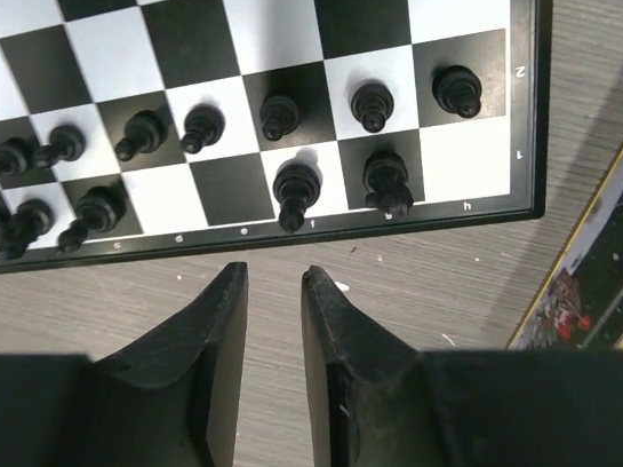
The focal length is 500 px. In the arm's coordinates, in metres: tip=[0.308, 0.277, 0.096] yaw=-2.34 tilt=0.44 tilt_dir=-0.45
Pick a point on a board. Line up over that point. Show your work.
Board: pixel (13, 34)
Going straight down, the gripper lands at: (287, 216)
Offset right in the image ≈ -0.112 m
Offset up in the image ≈ 0.060 m
Image right, in the arm's axes = (cos(yaw), sin(yaw)) = (cos(-2.34), sin(-2.34)) = (-0.696, -0.718)
Image up, in the arm's axes = (-sin(yaw), cos(yaw)) = (0.718, -0.696)
Move = offset right × image right + offset up × image up = -0.112 × (-0.696, -0.718) + 0.060 × (0.718, -0.696) = (0.121, 0.039) m
Target = tip + move = (0.308, 0.277) + (0.121, 0.039) = (0.429, 0.316) m
Length of the move = √(0.121² + 0.039²) = 0.127 m
Already lined up (within 0.02 m)? 0.127 ≥ 0.02, so no
